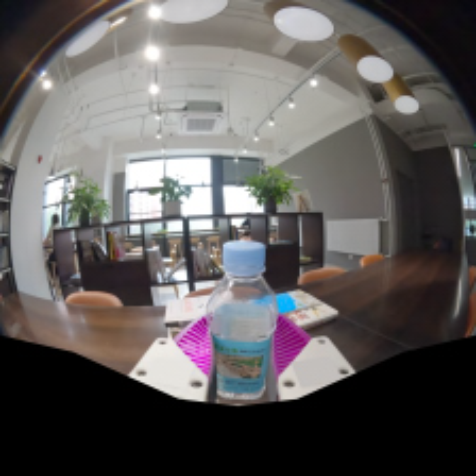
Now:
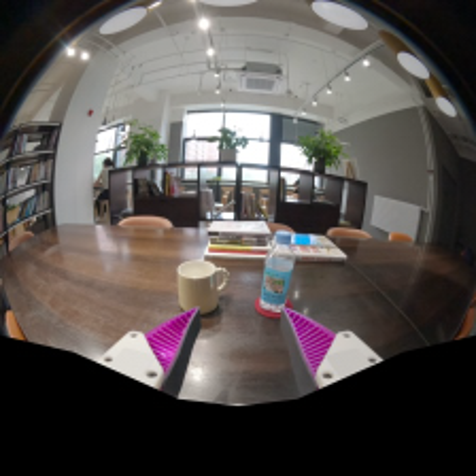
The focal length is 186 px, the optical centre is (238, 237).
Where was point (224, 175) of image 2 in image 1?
[170, 227]
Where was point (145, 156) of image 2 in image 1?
[87, 214]
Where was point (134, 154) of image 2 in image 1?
[76, 212]
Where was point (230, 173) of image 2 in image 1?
[176, 225]
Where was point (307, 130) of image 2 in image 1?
[248, 168]
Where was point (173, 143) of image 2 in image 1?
[116, 196]
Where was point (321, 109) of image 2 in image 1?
[262, 144]
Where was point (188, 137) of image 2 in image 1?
[131, 188]
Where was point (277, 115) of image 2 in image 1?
[217, 157]
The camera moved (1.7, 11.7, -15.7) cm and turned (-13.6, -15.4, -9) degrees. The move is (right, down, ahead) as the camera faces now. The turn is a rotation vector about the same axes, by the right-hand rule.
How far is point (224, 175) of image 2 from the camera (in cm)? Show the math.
In image 1: (170, 227)
Lens distortion: small
With the camera's turn undone = (170, 227) rotated by (13.6, 15.4, 9) degrees = (227, 176)
Disparity in x = 227 - 224 = 3 px, too small to triangulate
Depth by eye ≈ 566.9 cm
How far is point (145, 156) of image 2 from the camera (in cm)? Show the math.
In image 1: (87, 214)
Lens distortion: too large to triangulate
Depth by eye ≈ 166.9 cm
